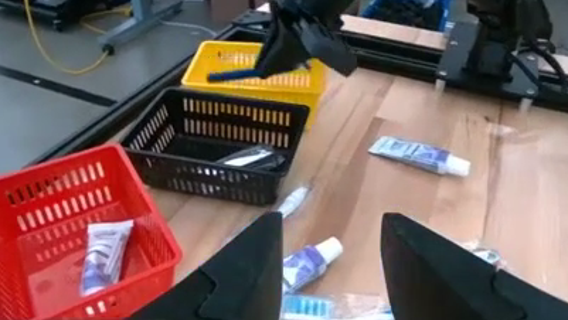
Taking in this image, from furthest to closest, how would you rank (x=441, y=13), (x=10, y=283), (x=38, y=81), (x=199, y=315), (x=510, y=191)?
(x=441, y=13) > (x=38, y=81) > (x=510, y=191) > (x=10, y=283) > (x=199, y=315)

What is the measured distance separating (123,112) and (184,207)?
0.158 m

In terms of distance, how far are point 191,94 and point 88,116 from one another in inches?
69.79

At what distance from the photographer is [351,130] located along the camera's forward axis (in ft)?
1.703

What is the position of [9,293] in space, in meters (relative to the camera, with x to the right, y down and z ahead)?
(-0.179, 0.087, 0.300)

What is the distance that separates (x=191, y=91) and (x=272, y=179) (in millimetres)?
148

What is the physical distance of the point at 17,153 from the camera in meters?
1.847

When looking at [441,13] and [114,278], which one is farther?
[441,13]

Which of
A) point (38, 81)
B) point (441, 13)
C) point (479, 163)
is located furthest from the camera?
point (441, 13)

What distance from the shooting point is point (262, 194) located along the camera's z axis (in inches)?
16.07

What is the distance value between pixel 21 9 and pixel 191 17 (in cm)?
104.0

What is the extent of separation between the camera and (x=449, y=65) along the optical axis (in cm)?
60.5

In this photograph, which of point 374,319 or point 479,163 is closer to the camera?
point 374,319

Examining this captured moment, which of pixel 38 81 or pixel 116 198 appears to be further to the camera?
pixel 38 81

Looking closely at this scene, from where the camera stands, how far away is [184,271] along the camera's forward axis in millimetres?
361

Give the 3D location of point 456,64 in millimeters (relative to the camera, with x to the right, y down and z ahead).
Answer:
(232, -128, 608)

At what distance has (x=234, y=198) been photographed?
1.377 feet

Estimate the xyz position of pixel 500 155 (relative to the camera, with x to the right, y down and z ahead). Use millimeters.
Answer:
(235, -5, 490)

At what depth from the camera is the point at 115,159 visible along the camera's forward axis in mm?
394

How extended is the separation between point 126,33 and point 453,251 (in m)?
2.890

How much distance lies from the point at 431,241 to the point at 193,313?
0.153 feet

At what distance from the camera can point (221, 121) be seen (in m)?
0.487

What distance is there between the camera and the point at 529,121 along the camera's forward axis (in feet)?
1.791
